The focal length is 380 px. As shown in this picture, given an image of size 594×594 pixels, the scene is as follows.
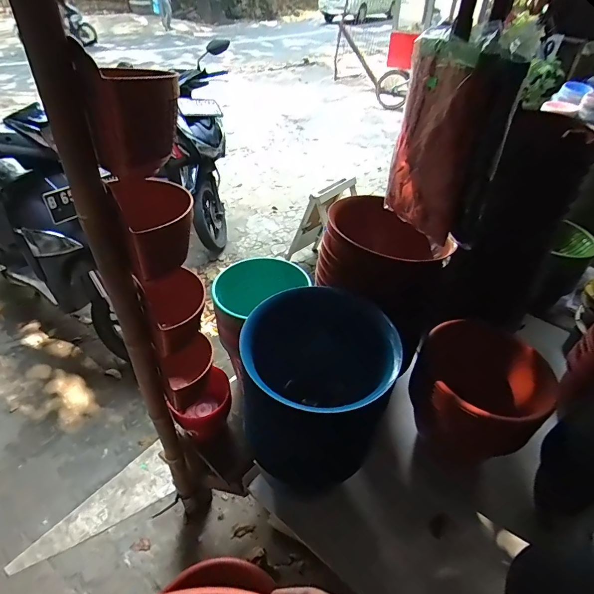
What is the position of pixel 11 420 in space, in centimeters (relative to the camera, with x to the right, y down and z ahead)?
(-117.7, 50.8, 155.4)

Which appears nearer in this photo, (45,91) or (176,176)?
(45,91)

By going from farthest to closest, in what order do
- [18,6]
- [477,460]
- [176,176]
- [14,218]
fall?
[176,176], [14,218], [477,460], [18,6]

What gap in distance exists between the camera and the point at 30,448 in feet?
4.83

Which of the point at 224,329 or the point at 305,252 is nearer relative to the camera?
the point at 224,329

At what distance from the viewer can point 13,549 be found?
4.033ft

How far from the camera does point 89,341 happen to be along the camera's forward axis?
1929 mm

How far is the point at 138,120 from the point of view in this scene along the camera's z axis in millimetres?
472

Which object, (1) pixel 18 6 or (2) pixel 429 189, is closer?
(1) pixel 18 6

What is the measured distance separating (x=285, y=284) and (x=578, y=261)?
997 mm

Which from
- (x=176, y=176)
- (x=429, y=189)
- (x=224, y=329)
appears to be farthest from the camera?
(x=176, y=176)

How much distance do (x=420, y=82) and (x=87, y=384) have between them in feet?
5.80

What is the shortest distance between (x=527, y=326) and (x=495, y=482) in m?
0.60

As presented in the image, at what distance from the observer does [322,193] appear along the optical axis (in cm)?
194.7

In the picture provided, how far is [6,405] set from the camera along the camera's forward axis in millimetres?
1612

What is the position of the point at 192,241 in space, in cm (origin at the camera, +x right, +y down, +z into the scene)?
(-70.1, -37.0, 253.3)

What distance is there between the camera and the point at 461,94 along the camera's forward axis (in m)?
0.51

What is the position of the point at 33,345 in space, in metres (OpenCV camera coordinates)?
(-1.281, 0.234, 1.835)

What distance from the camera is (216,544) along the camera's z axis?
1256 millimetres

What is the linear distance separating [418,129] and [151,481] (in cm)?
143.1

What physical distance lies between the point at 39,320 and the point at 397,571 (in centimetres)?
200.4

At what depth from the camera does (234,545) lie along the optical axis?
48.81 inches

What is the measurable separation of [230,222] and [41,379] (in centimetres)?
162.3
